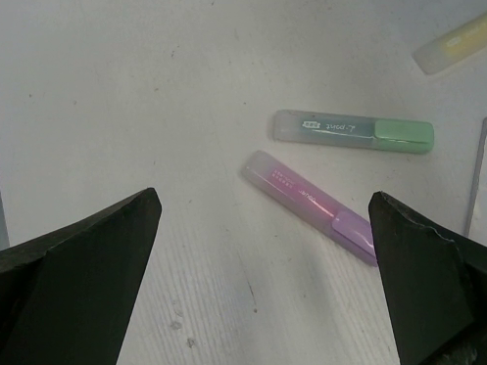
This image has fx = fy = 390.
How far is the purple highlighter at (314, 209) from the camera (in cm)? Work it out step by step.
True size ≈ 2.3 cm
Opposite edges: (307, 221), (325, 194)
Size in pixels = sqrt((325 - 307)^2 + (221 - 194)^2) = 32 px
Distance from the camera = focal length * true size / size in pixels = 390 * 2.3 / 32 = 28.0 cm
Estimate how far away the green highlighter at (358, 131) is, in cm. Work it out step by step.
True size ≈ 11.5 cm
Opposite edges: (275, 125), (433, 138)
Size in pixels = sqrt((433 - 275)^2 + (138 - 125)^2) = 159 px
Distance from the camera = focal length * true size / size in pixels = 390 * 11.5 / 159 = 28.2 cm
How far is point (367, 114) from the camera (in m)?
0.298
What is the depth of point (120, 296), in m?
0.116
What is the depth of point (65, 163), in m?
0.291
